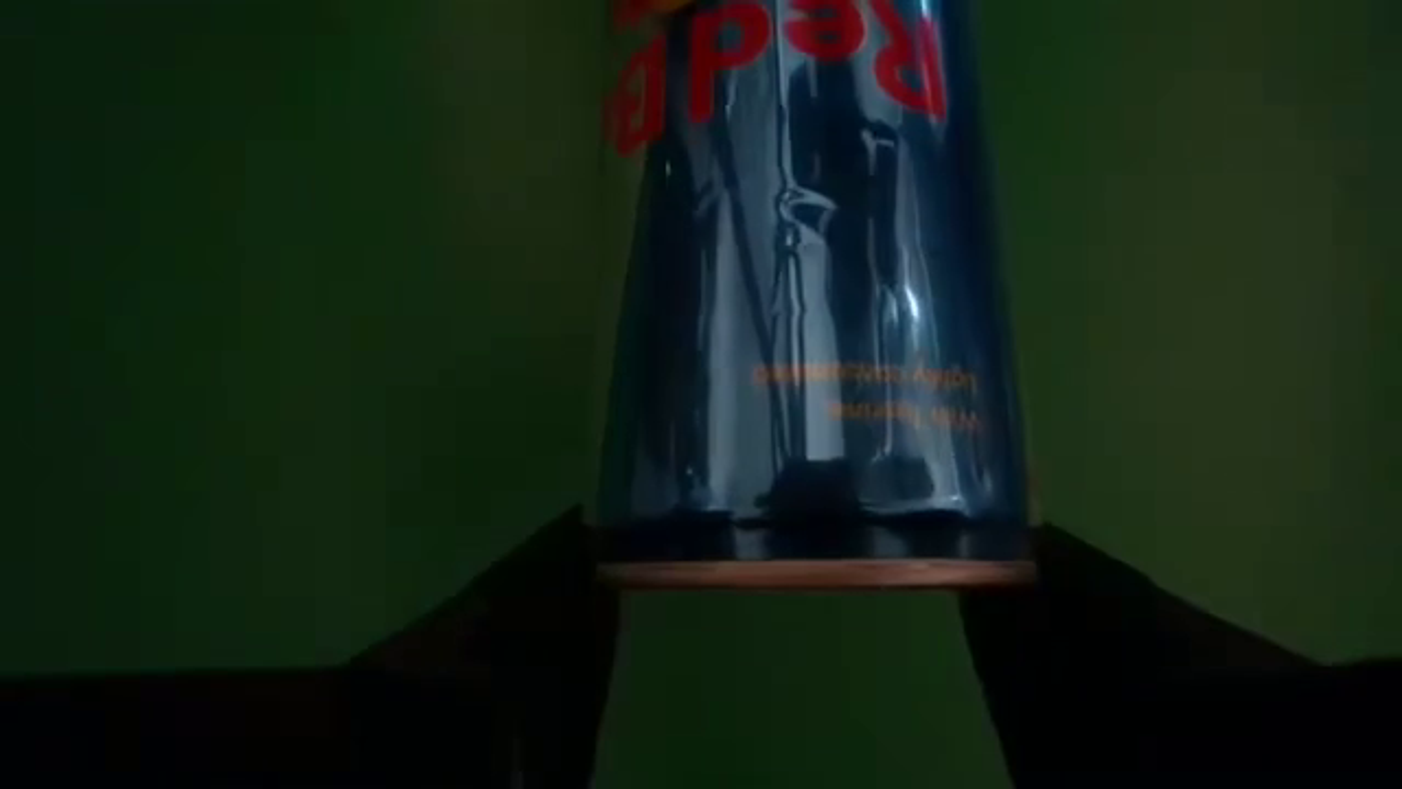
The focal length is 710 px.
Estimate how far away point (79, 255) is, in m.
0.144
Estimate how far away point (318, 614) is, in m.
0.154
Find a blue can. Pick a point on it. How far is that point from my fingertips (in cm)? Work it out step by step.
Where the fingertips would meet: pixel (773, 519), depth ≈ 10.9 cm
Blue can: pixel (816, 461), depth ≈ 6.5 cm
Forward = object depth - fingertip depth = 6.5 - 10.9 = -4.4 cm
Right of the fingertips ≈ 0.0 cm
Down from the fingertips ≈ -1.3 cm
Straight-line distance = √(forward² + right² + down²) = √((-4.4)² + 0.0² + (-1.3)²) = 4.6 cm
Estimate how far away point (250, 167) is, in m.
0.148
